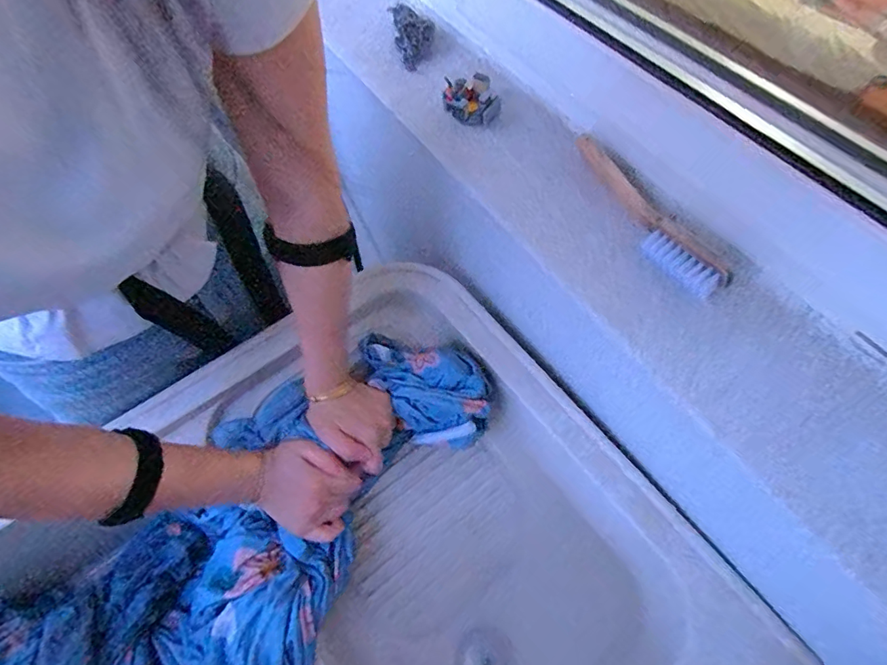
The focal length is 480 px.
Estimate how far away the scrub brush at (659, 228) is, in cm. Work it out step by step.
Edges: (575, 142), (727, 286)
Actual size across the line of sight ≈ 19.6 cm
Size in the image = sqrt((727 - 575)^2 + (286 - 142)^2) = 209 px
Depth = focal length * actual size / size in the image = 480 * 19.6 / 209 = 45.0 cm
